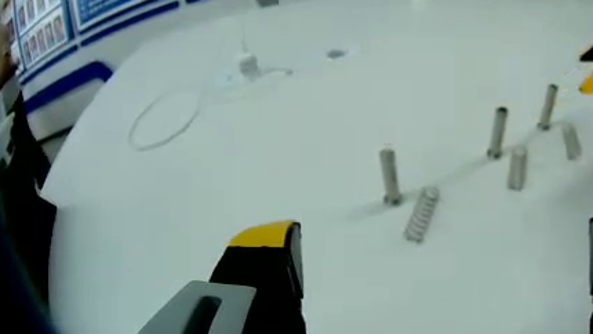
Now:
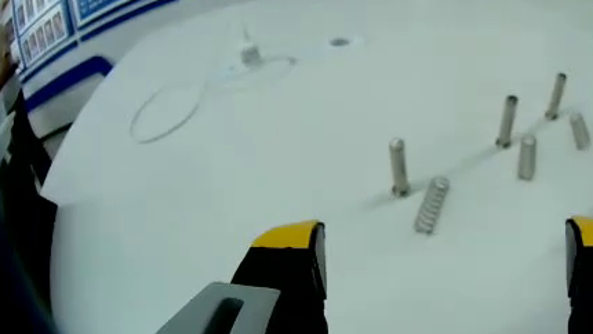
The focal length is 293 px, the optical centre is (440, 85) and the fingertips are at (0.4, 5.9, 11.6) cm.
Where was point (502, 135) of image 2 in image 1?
[493, 146]
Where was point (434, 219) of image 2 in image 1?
[425, 228]
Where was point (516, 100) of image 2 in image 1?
[506, 111]
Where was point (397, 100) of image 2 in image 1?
[390, 110]
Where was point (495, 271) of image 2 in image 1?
[485, 279]
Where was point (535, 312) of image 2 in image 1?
[528, 319]
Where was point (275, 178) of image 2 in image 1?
[267, 185]
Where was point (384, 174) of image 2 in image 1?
[375, 183]
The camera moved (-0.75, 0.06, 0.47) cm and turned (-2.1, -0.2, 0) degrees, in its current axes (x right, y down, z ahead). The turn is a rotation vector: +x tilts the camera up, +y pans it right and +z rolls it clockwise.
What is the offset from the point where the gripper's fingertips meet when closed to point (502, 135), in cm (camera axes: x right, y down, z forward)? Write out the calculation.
Match in image 1: (493, 146)
Lens distortion: small
Without the rotation = (493, 146) rotated by (2.1, 0.2, 0) degrees = (494, 135)
Parallax in x = 494 - 502 = -8 px, too small to triangulate
Estimated depth ≈ 29.0 cm
Right of the camera ≈ 6.3 cm
Down from the camera ≈ 5.1 cm
Offset = (right, down, depth) - fingertips = (6.3, 5.1, 29.0) - (0.4, 5.9, 11.6) = (5.9, -0.8, 17.4) cm
Between the fingers? no
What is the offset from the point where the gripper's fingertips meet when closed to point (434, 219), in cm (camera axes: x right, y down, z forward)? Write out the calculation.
Match in image 1: (425, 228)
Lens distortion: too large to triangulate
Estimated depth ≈ 21.7 cm
Right of the camera ≈ -0.5 cm
Down from the camera ≈ 10.7 cm
Offset = (right, down, depth) - fingertips = (-0.5, 10.7, 21.7) - (0.4, 5.9, 11.6) = (-0.9, 4.8, 10.1) cm
Between the fingers? no
